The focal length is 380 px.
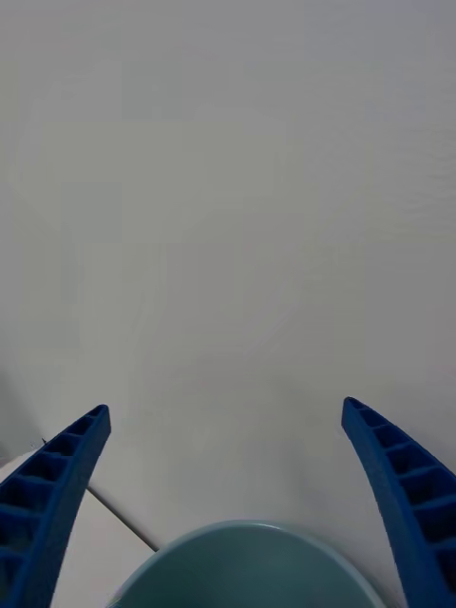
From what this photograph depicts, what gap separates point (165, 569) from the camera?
0.791 feet

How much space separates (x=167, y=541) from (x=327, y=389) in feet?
1.28

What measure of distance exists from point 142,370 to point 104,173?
16.4 cm

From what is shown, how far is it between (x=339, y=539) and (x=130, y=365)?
21.3cm

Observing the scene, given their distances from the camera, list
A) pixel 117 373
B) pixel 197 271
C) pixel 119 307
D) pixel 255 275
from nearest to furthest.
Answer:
pixel 255 275 → pixel 197 271 → pixel 119 307 → pixel 117 373

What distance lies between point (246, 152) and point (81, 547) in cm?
55.5

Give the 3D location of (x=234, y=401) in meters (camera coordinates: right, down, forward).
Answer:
(0.007, 0.064, 0.254)

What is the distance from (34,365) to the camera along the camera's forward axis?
56.8 centimetres

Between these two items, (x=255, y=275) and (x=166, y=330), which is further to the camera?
(x=166, y=330)

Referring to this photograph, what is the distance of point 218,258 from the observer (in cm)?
21.2

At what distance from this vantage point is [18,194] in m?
0.37

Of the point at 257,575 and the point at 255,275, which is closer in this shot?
the point at 255,275

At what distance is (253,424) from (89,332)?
208 millimetres

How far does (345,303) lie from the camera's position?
0.556 ft

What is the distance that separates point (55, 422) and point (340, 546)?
1.675ft

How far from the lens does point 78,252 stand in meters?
0.33

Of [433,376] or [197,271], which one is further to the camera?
[197,271]

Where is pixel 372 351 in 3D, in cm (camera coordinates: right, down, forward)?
(6.7, 2.0, 16.8)

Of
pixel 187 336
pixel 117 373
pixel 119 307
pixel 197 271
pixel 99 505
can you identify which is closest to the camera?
pixel 197 271

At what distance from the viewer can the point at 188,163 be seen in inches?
7.92

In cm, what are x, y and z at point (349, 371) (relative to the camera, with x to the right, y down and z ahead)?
(6.1, 3.2, 18.1)

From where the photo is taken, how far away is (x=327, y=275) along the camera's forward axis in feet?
0.56

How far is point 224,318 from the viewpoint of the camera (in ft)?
0.75
